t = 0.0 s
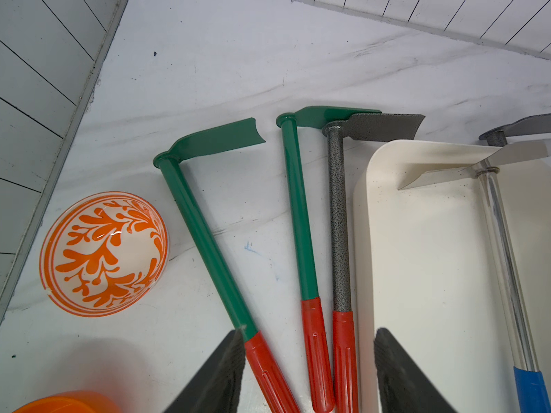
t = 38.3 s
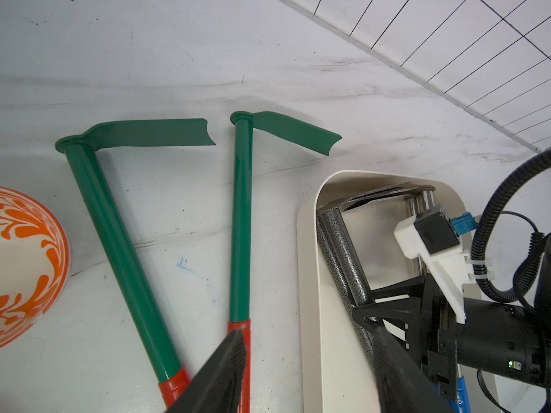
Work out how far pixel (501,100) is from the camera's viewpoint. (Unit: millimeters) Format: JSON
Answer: {"answer_mm": 475}
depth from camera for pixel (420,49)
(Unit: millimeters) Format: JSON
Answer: {"answer_mm": 424}
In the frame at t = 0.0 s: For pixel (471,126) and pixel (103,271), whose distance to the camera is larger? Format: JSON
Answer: {"answer": "pixel (471,126)"}
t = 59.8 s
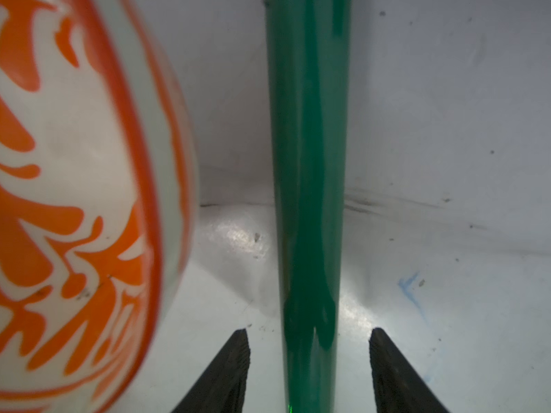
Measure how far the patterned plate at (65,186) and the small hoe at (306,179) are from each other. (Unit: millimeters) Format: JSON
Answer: {"answer_mm": 94}
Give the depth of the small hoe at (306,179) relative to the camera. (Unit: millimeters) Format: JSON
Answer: {"answer_mm": 80}
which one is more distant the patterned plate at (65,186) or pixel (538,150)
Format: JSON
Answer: {"answer": "patterned plate at (65,186)"}
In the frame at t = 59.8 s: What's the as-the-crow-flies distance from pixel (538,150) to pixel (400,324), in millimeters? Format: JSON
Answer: {"answer_mm": 82}
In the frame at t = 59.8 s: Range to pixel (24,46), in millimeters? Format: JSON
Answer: {"answer_mm": 84}
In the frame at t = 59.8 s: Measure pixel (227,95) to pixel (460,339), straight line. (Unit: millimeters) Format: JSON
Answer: {"answer_mm": 139}
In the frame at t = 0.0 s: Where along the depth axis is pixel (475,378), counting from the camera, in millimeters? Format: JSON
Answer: {"answer_mm": 266}
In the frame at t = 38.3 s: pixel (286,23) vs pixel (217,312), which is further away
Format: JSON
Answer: {"answer": "pixel (286,23)"}
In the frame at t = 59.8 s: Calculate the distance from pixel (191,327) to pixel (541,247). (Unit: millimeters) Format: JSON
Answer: {"answer_mm": 156}
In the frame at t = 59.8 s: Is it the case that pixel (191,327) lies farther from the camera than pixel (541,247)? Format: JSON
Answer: {"answer": true}
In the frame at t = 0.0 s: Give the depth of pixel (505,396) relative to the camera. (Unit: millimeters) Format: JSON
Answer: {"answer_mm": 261}
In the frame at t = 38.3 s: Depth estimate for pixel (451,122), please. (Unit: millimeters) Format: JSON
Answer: {"answer_mm": 460}
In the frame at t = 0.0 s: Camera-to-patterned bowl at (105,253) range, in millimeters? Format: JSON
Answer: {"answer_mm": 279}
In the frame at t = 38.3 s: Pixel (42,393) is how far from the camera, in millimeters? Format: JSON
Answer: {"answer_mm": 220}
